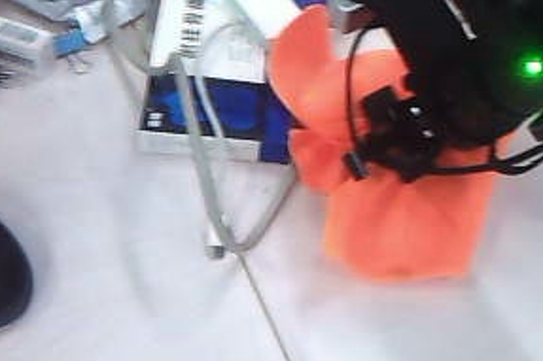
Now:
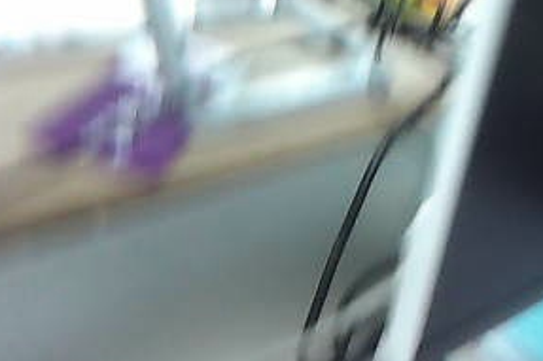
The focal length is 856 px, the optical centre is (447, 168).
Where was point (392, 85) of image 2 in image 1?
out of view
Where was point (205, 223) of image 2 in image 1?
out of view
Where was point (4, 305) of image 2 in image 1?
out of view
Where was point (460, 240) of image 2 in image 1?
out of view
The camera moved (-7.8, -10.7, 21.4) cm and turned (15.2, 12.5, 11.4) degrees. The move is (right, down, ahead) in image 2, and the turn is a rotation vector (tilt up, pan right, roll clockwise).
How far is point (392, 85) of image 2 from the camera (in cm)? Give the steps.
Same point in image 1: out of view, so can't triangulate
Depth by eye ≈ 67.6 cm
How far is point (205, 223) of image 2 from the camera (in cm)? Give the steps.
Same point in image 1: out of view, so can't triangulate
Depth by eye ≈ 46.4 cm
